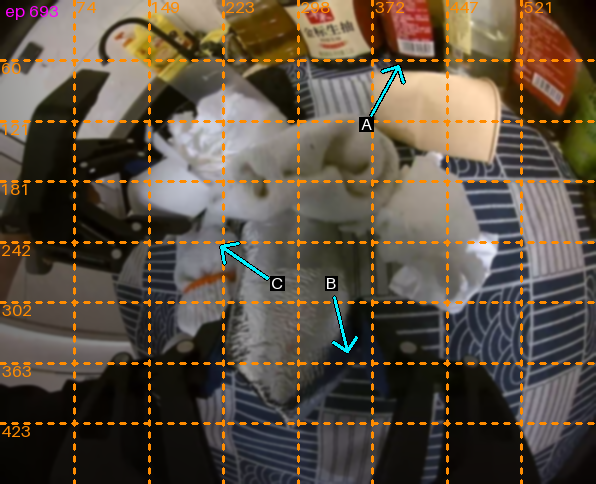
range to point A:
154 millimeters.
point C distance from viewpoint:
159 millimeters.
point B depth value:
96 millimeters.
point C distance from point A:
235 millimeters.
